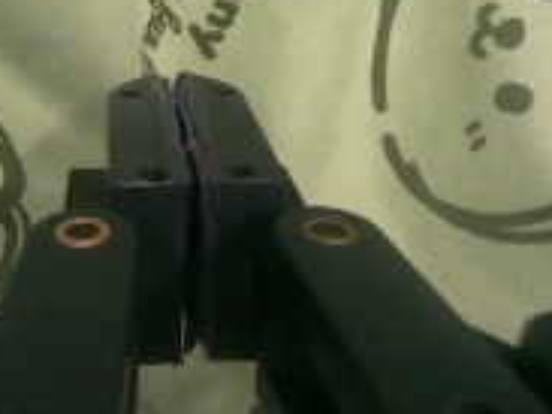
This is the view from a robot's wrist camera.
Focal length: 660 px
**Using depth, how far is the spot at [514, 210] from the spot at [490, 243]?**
0.8 centimetres

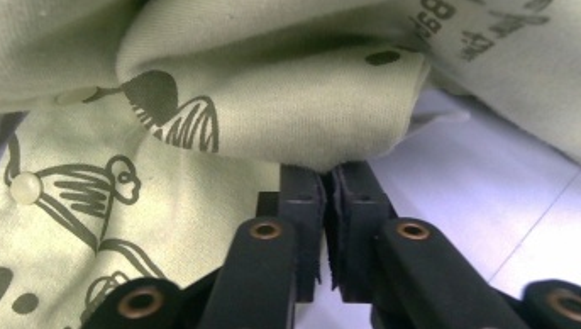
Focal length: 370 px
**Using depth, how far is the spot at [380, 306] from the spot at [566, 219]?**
7.6 centimetres

